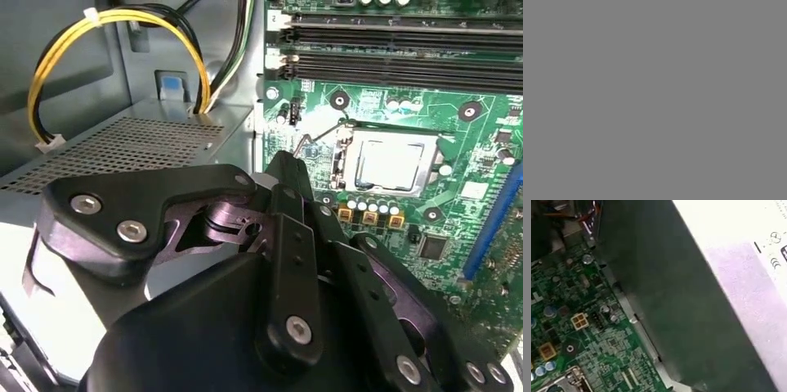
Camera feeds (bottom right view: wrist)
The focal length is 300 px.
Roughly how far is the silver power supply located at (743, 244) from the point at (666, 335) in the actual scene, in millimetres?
103 millimetres
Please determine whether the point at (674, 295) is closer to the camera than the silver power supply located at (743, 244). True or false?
false
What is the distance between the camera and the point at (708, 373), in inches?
6.4 inches
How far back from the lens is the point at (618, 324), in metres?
0.238 metres
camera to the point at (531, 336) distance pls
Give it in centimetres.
22.0 centimetres
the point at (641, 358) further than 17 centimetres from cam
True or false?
true
